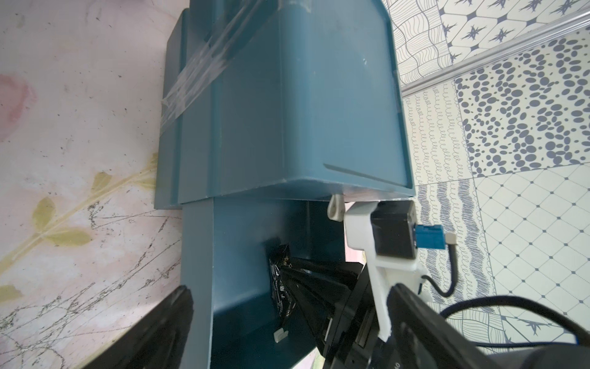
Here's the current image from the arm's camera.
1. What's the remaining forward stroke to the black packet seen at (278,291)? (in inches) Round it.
About 5 in, forward only.
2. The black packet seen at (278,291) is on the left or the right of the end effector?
Left for the black packet seen at (278,291).
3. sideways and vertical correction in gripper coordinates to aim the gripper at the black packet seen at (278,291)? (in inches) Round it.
It's 1 in to the left and 6 in down in the gripper's frame.
